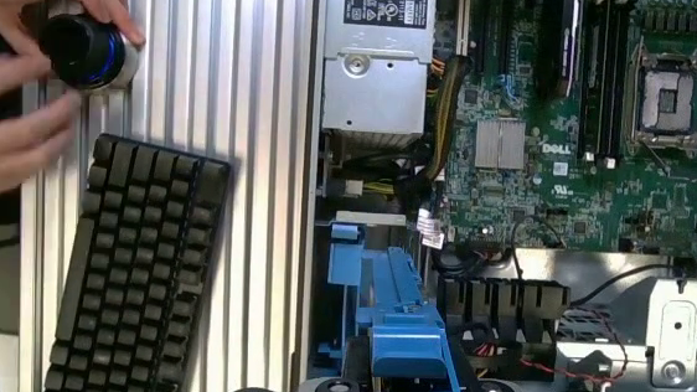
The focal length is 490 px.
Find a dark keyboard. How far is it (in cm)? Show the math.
Pixel: (153, 199)
Edge pixels: (59, 314), (190, 342)
Size in the image = sqrt((190 - 59)**2 + (342 - 314)**2) = 134 px
Physical size ~ 12.0 cm
Depth = focal length * physical size / size in the image = 490 * 12.0 / 134 = 43.9 cm
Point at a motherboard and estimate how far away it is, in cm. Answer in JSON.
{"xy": [610, 99], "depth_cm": 44.2}
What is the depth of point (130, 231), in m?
0.437
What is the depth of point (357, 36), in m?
0.298
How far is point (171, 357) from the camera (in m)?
0.448
